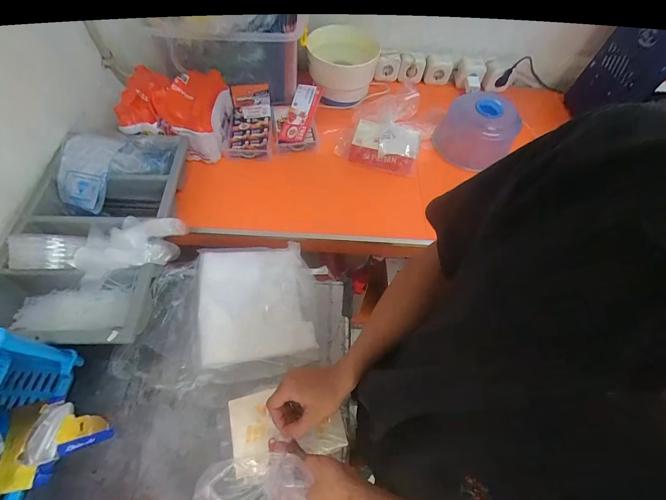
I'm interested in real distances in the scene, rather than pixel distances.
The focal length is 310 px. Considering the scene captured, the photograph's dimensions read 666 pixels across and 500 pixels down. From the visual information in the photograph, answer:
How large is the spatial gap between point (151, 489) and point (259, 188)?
739 mm

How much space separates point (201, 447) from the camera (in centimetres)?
54.0

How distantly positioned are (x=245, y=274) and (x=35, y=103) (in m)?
0.712

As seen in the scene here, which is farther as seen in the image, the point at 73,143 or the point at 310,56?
the point at 310,56

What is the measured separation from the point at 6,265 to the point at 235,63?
2.436 feet

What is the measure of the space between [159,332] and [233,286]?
0.550 feet

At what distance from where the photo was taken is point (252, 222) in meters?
1.068

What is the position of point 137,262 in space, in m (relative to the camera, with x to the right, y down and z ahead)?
(-0.361, 0.023, 0.577)

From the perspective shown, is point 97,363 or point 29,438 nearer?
point 29,438

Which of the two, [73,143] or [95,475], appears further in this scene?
[73,143]

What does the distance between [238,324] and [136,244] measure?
0.808ft

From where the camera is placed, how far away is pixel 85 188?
2.218ft

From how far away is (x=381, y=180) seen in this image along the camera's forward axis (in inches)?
35.73

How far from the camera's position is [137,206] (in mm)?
739

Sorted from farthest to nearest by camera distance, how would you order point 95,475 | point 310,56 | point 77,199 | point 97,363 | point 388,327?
1. point 310,56
2. point 77,199
3. point 97,363
4. point 95,475
5. point 388,327

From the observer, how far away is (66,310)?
0.586 meters

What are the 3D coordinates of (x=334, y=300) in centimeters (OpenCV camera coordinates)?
(0.4, 10.9, 67.6)

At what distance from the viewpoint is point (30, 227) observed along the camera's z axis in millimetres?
620

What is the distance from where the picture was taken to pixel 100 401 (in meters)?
0.557

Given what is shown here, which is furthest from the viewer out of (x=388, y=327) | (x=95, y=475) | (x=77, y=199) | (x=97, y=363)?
(x=77, y=199)

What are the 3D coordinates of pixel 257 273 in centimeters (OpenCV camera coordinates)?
(-15.8, 5.0, 65.9)

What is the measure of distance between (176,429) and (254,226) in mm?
666

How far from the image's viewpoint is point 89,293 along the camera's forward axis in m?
0.606
